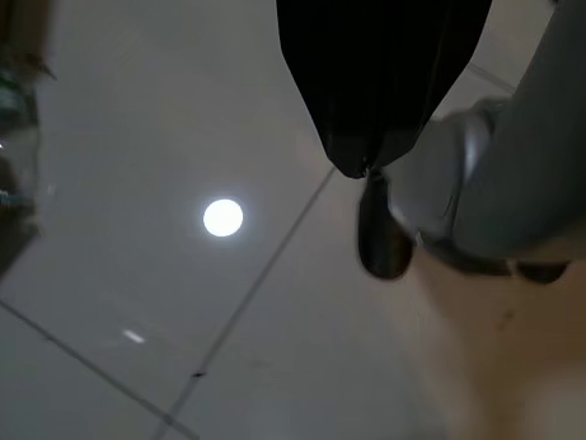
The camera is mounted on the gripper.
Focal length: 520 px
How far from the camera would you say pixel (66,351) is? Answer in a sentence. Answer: In this image, the depth of pixel (66,351) is roughly 0.628 metres.
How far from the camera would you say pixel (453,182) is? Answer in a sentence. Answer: In this image, the depth of pixel (453,182) is roughly 0.266 metres.
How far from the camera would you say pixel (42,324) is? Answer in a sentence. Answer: In this image, the depth of pixel (42,324) is roughly 0.650 metres.
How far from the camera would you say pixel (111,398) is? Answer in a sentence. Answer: In this image, the depth of pixel (111,398) is roughly 0.616 metres.
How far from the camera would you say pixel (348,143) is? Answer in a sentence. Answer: In this image, the depth of pixel (348,143) is roughly 0.087 metres.
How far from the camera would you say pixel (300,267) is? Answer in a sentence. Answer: In this image, the depth of pixel (300,267) is roughly 0.615 metres.
